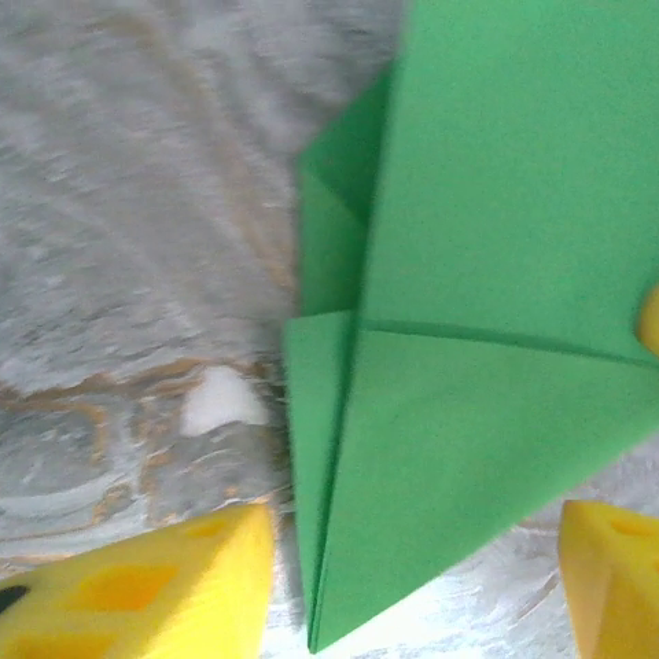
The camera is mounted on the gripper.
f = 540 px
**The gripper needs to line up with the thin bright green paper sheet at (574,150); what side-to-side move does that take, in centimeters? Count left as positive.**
-4.0

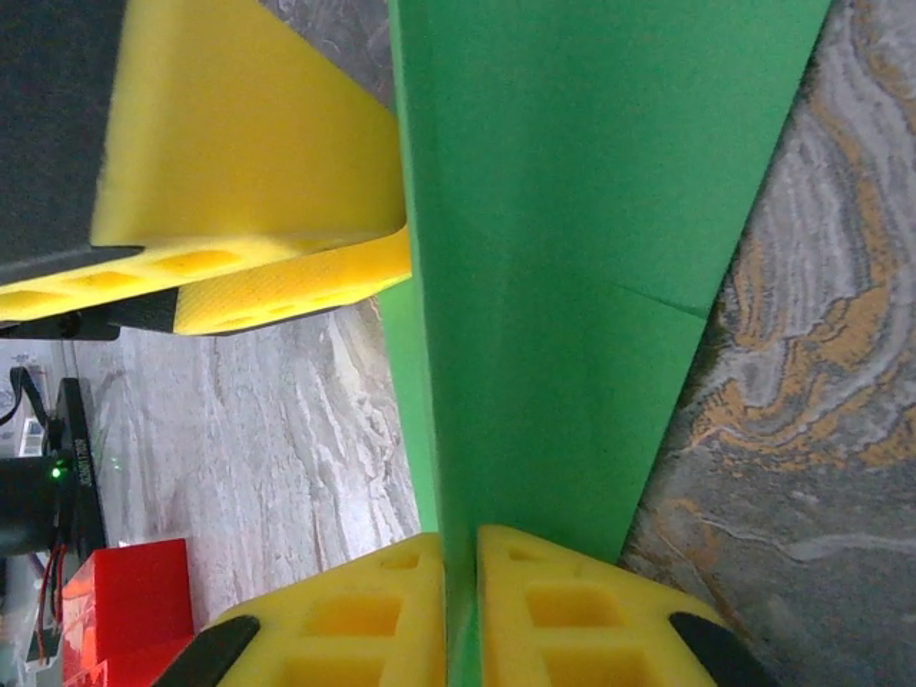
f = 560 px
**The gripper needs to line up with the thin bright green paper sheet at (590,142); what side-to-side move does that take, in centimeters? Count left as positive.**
-1.9

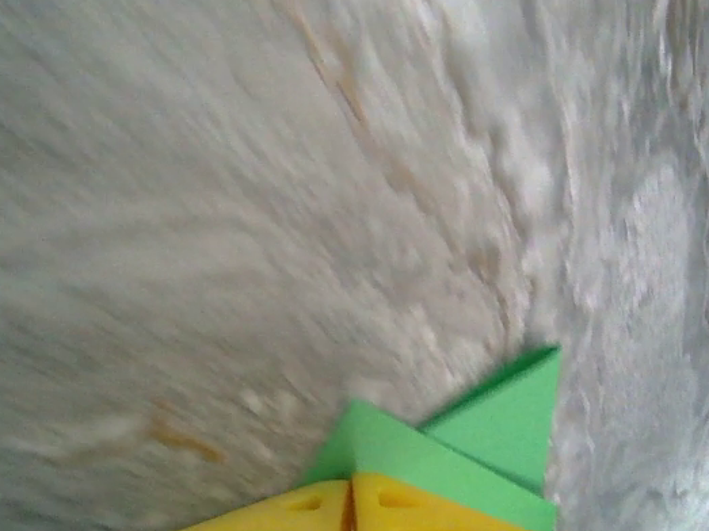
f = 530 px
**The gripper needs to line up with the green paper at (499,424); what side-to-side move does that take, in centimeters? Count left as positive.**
-3.5

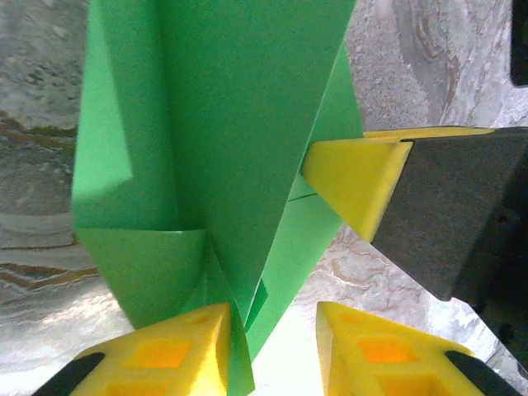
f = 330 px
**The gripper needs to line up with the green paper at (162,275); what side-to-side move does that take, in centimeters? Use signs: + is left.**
3.1

